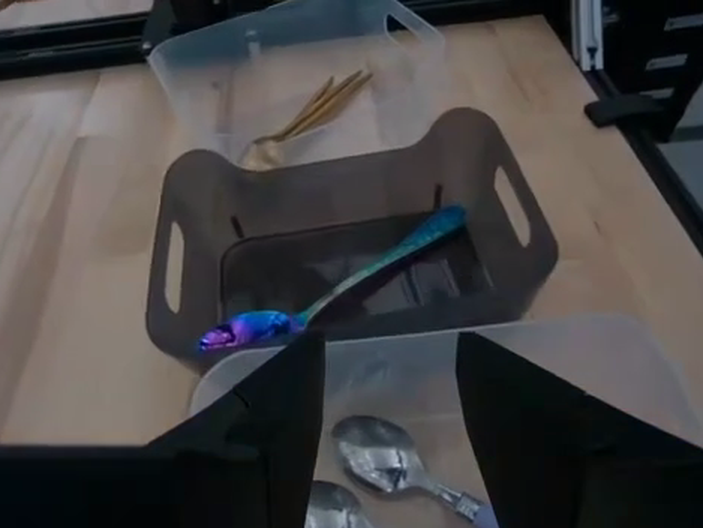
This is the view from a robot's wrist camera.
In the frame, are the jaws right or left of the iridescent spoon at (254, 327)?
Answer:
Right.
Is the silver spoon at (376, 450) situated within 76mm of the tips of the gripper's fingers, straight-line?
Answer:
No.
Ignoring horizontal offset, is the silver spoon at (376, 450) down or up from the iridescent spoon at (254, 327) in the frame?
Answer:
Down.
